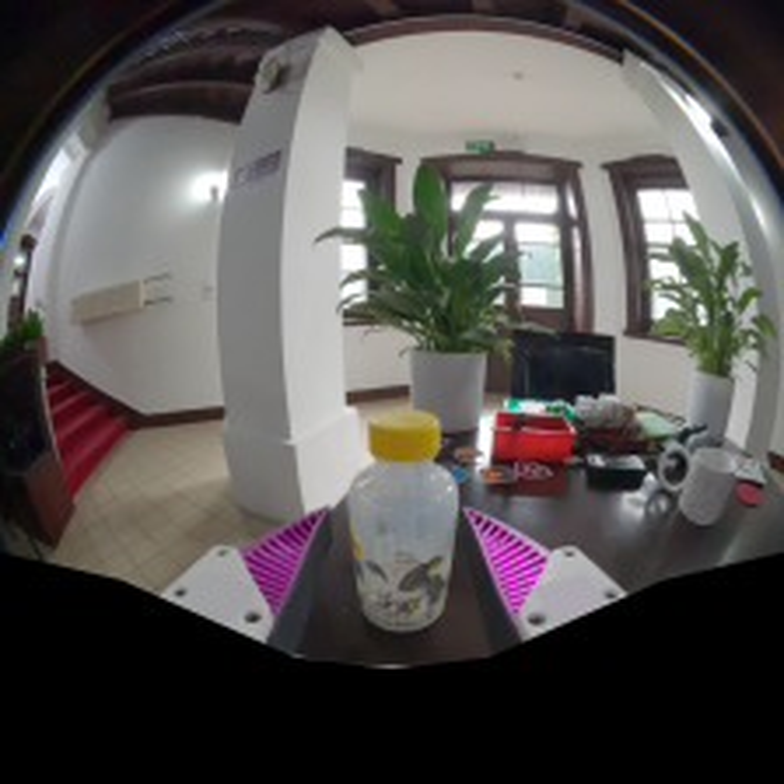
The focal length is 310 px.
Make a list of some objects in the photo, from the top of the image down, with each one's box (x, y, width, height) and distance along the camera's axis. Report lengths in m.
- green potted plant: [315, 164, 235, 270]; 0.544 m
- black monitor: [511, 329, 105, 70]; 1.067 m
- glass bottle: [346, 410, 112, 224]; 0.158 m
- red plastic basket: [490, 413, 88, 49]; 0.441 m
- black box: [584, 455, 64, 35]; 0.362 m

